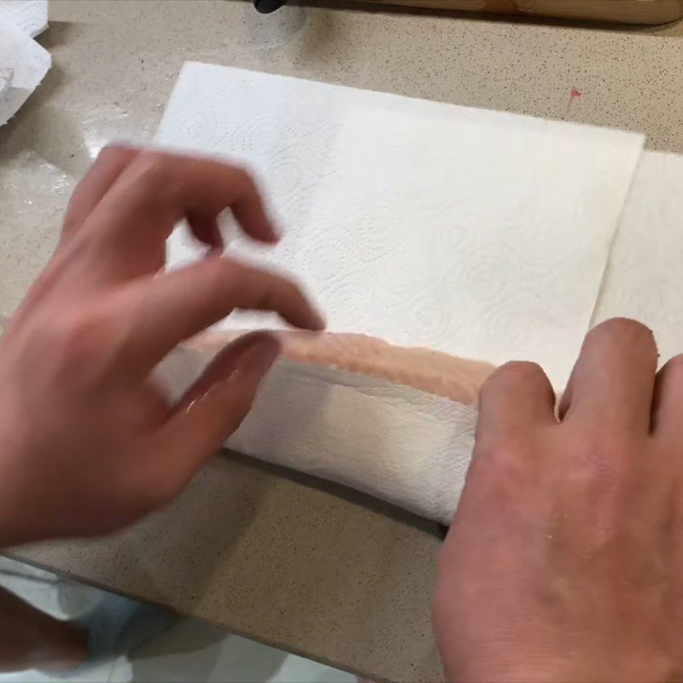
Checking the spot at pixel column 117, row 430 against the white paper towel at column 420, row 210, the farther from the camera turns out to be the white paper towel at column 420, row 210.
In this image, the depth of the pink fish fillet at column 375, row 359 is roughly 49.5cm.
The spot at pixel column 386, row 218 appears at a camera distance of 56.4cm.
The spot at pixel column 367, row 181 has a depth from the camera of 57.5cm.
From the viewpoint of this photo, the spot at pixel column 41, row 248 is 62.8cm away.
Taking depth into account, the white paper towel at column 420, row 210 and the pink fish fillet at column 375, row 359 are 10.2cm apart.
